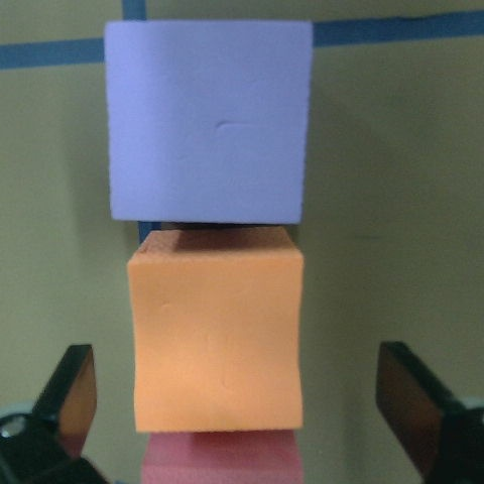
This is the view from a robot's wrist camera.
<question>Is the purple block at <210, 121> positioned less than 3.3 centimeters from the arm's fingertips? Write 1 for yes and 0 for no.</question>
<answer>0</answer>
<question>how far r the fingers from the orange block at <215, 333></question>
<answer>~1 centimeter.</answer>
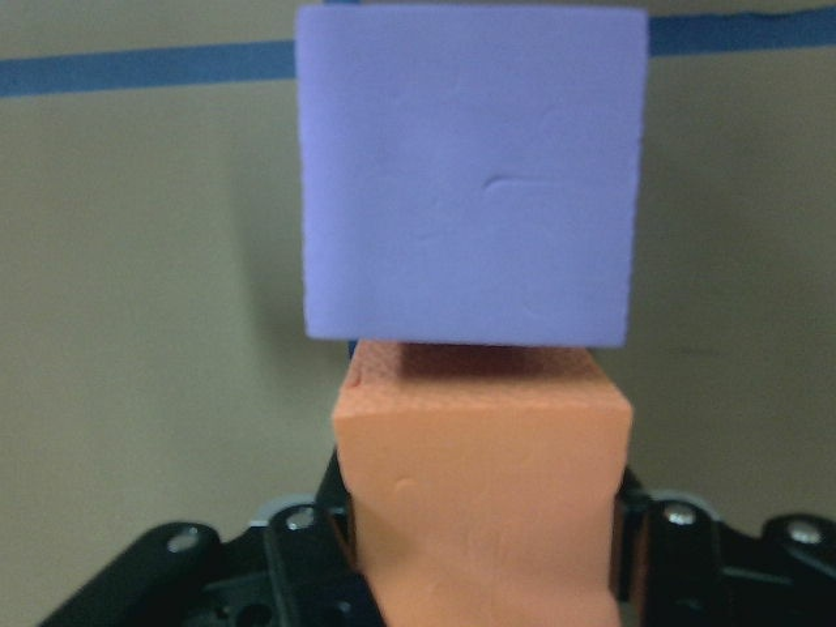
<question>Is the orange block at <483, 483> positioned less than 7 centimeters from the arm's fingertips? Write 1 for yes and 0 for no.</question>
<answer>1</answer>
<question>how far r the fingers from the purple block at <470, 170></question>
<answer>~8 centimeters.</answer>
